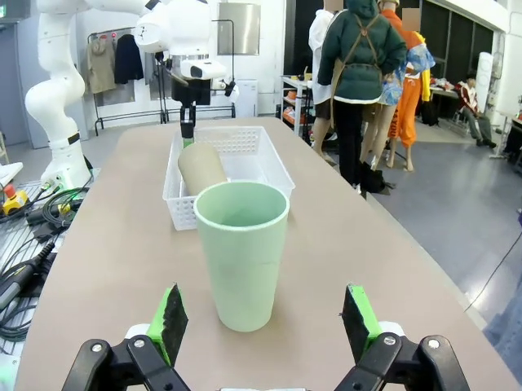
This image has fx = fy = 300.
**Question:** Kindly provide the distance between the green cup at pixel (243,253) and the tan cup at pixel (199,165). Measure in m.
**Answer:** 0.300 m

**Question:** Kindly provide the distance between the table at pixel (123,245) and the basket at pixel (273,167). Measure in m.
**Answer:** 0.320 m

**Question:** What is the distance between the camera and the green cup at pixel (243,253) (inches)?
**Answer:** 9.7 in

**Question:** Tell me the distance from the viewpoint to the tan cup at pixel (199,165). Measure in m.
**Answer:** 0.508 m

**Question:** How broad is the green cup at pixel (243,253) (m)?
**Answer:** 0.073 m

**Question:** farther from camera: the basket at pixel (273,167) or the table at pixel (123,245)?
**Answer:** the basket

